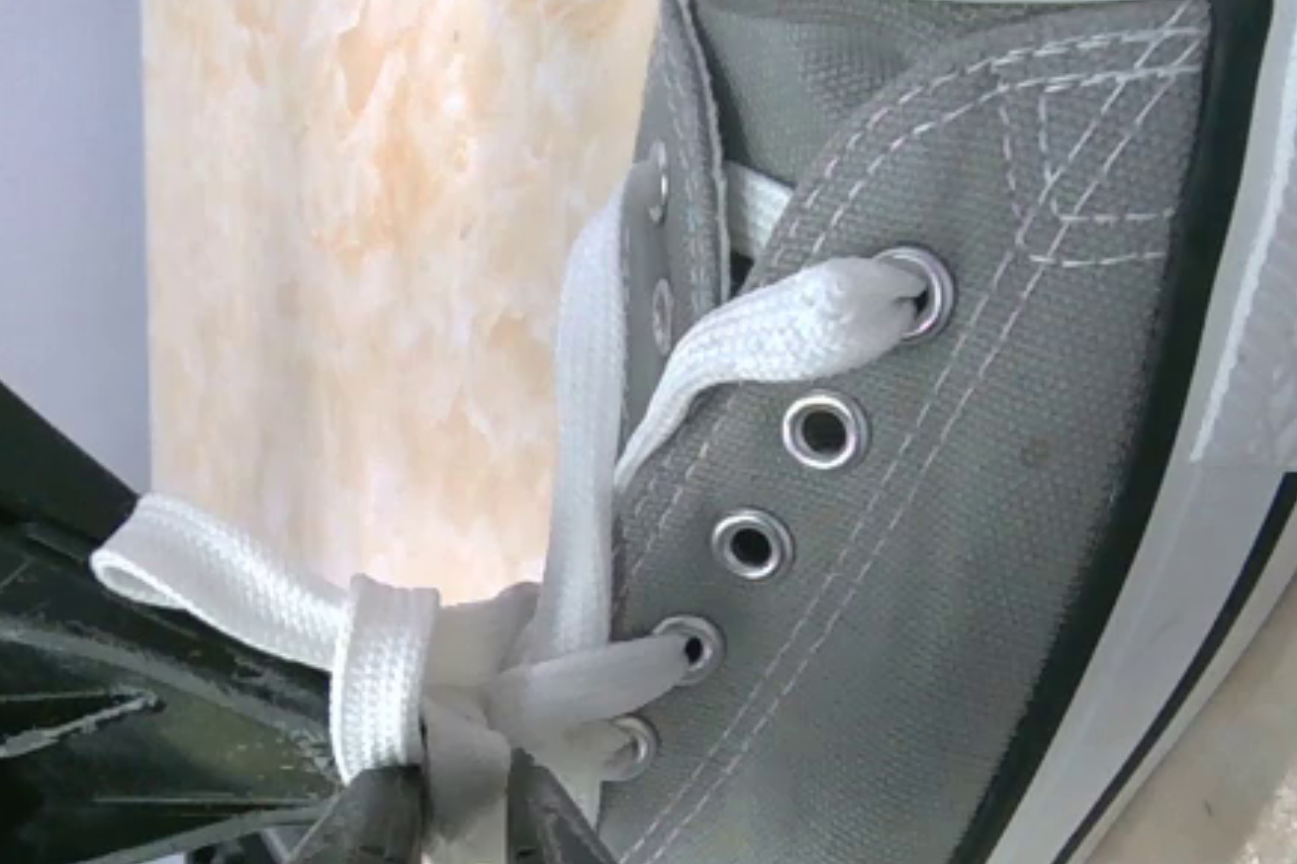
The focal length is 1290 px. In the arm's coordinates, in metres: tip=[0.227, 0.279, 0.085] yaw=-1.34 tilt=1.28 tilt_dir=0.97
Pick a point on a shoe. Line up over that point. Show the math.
Shoe: at (1001, 268)
Where the gripper would land: (642, 776)
Offset right in the picture ≈ 0.046 m
Offset up in the picture ≈ 0.055 m
Picture right, in the arm's axes = (cos(yaw), sin(yaw)) = (cos(-1.34), sin(-1.34)) = (0.229, -0.973)
Picture up, in the arm's axes = (-sin(yaw), cos(yaw)) = (0.973, 0.229)
Move = offset right × picture right + offset up × picture up = 0.046 × (0.229, -0.973) + 0.055 × (0.973, 0.229) = (0.064, -0.032) m
Target = tip + move = (0.227, 0.279) + (0.064, -0.032) = (0.291, 0.247) m
Length of the move = √(0.064² + (-0.032)²) = 0.072 m
Lined up already (within 0.02 m)? 0.072 ≥ 0.02, so no
